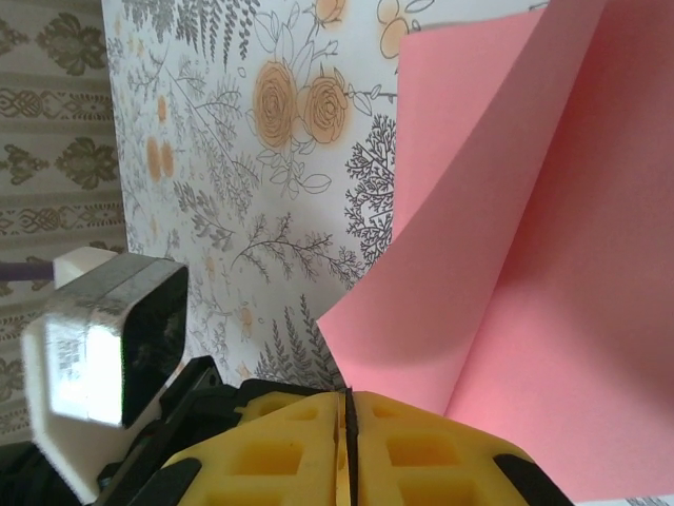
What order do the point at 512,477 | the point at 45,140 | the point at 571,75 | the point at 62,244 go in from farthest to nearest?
1. the point at 62,244
2. the point at 45,140
3. the point at 571,75
4. the point at 512,477

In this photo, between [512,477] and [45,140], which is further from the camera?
[45,140]

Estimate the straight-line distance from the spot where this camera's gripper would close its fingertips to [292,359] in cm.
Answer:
13.3

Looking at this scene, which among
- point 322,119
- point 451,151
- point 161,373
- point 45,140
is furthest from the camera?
point 45,140

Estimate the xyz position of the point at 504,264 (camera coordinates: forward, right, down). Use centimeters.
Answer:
(11.5, 4.6, 0.3)

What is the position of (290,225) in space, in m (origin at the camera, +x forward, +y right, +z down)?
(0.201, -0.024, -0.013)

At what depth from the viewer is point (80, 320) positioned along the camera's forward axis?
0.115 metres

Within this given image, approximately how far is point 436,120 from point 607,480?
10.7 centimetres

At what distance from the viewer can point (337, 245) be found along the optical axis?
0.175 meters

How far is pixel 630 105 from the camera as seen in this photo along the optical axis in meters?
0.086

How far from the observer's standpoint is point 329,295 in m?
0.185

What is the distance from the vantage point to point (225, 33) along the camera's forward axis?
8.73 inches

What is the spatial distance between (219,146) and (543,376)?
21.5 cm

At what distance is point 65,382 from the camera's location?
0.123 metres

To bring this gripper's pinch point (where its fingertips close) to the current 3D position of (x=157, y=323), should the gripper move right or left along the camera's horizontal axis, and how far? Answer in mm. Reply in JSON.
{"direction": "left", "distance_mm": 61}

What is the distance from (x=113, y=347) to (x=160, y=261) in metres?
0.035

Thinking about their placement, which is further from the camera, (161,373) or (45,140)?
(45,140)

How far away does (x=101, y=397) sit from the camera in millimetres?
124

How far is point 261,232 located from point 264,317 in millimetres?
51

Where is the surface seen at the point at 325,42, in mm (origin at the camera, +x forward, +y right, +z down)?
(159, -6, -82)

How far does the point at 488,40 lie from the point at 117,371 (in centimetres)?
13.8

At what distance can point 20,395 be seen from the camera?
0.564 m

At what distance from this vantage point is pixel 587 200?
96 millimetres

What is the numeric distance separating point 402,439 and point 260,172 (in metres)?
0.172

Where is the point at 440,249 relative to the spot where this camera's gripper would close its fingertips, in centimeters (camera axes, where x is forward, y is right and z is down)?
(0.6, 2.3, -3.6)

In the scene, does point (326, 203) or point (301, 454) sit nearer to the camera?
point (301, 454)

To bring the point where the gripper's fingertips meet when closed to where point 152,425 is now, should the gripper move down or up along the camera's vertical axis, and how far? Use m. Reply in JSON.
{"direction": "down", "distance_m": 0.031}
